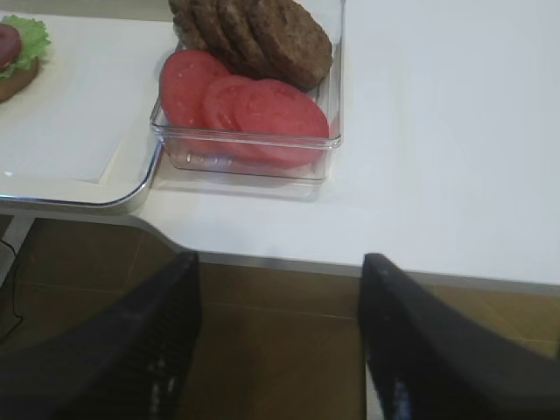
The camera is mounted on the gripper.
| the patty at pixel (292, 39) relative offset (hand frame) | Right 1 cm / up 6 cm / forward 28 cm |
| lateral and vertical end effector move to the hamburger at pixel (24, 37) | Left 23 cm / up 6 cm |
| forward reach from the jaw tips to the hamburger at pixel (24, 37) | 31 cm |
